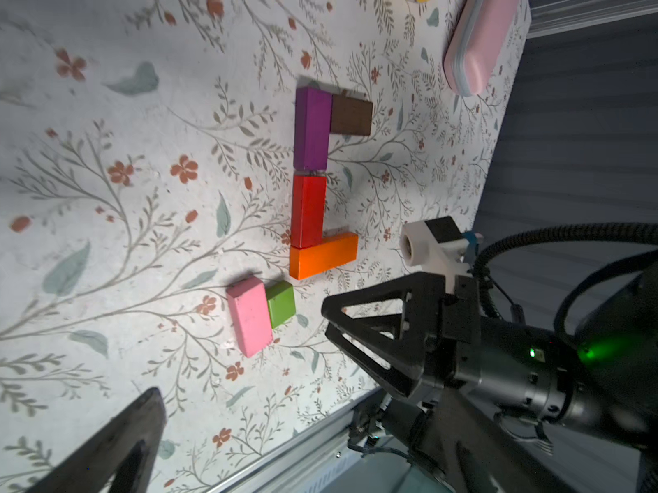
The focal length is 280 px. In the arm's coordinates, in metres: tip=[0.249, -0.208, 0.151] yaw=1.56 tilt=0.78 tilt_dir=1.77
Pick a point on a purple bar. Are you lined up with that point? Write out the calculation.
Purple bar: pixel (313, 100)
Spot straight below the gripper: (164, 279)
Offset right in the picture ≈ 0.121 m
Offset up in the picture ≈ 0.110 m
Picture right, in the arm's axes = (cos(yaw), sin(yaw)) = (cos(1.56), sin(1.56)) = (0.011, 1.000)
Picture up, in the arm's axes = (-sin(yaw), cos(yaw)) = (-1.000, 0.011)
Move = offset right × picture right + offset up × picture up = 0.121 × (0.011, 1.000) + 0.110 × (-1.000, 0.011) = (-0.109, 0.122) m
Target = tip + move = (0.249, -0.208) + (-0.109, 0.122) = (0.140, -0.086) m
Length of the move = √((-0.109)² + 0.122²) = 0.164 m
Lined up (within 0.02 m)? 0.164 ≥ 0.02, so no
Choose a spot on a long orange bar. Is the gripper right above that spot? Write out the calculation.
Long orange bar: pixel (334, 252)
Spot straight below the gripper: (164, 279)
Offset right in the picture ≈ 0.156 m
Offset up in the picture ≈ -0.017 m (measured parallel to the ground, though from here the point appears above the landing spot)
Picture right, in the arm's axes = (cos(yaw), sin(yaw)) = (cos(1.56), sin(1.56)) = (0.011, 1.000)
Picture up, in the arm's axes = (-sin(yaw), cos(yaw)) = (-1.000, 0.011)
Move = offset right × picture right + offset up × picture up = 0.156 × (0.011, 1.000) + (-0.017) × (-1.000, 0.011) = (0.019, 0.156) m
Target = tip + move = (0.249, -0.208) + (0.019, 0.156) = (0.268, -0.052) m
Length of the move = √(0.019² + 0.156²) = 0.157 m
Lined up (within 0.02 m)? 0.157 ≥ 0.02, so no
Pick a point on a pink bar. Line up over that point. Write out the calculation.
Pink bar: pixel (247, 300)
Spot straight below the gripper: (164, 279)
Offset right in the picture ≈ 0.052 m
Offset up in the picture ≈ -0.029 m
Picture right, in the arm's axes = (cos(yaw), sin(yaw)) = (cos(1.56), sin(1.56)) = (0.011, 1.000)
Picture up, in the arm's axes = (-sin(yaw), cos(yaw)) = (-1.000, 0.011)
Move = offset right × picture right + offset up × picture up = 0.052 × (0.011, 1.000) + (-0.029) × (-1.000, 0.011) = (0.030, 0.052) m
Target = tip + move = (0.249, -0.208) + (0.030, 0.052) = (0.279, -0.156) m
Length of the move = √(0.030² + 0.052²) = 0.060 m
Lined up before the move (within 0.02 m)? 0.060 ≥ 0.02, so no
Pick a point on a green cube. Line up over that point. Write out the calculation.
Green cube: pixel (280, 293)
Spot straight below the gripper: (164, 279)
Offset right in the picture ≈ 0.086 m
Offset up in the picture ≈ -0.036 m
Picture right, in the arm's axes = (cos(yaw), sin(yaw)) = (cos(1.56), sin(1.56)) = (0.011, 1.000)
Picture up, in the arm's axes = (-sin(yaw), cos(yaw)) = (-1.000, 0.011)
Move = offset right × picture right + offset up × picture up = 0.086 × (0.011, 1.000) + (-0.036) × (-1.000, 0.011) = (0.037, 0.086) m
Target = tip + move = (0.249, -0.208) + (0.037, 0.086) = (0.286, -0.122) m
Length of the move = √(0.037² + 0.086²) = 0.094 m
Lined up before the move (within 0.02 m)? 0.094 ≥ 0.02, so no
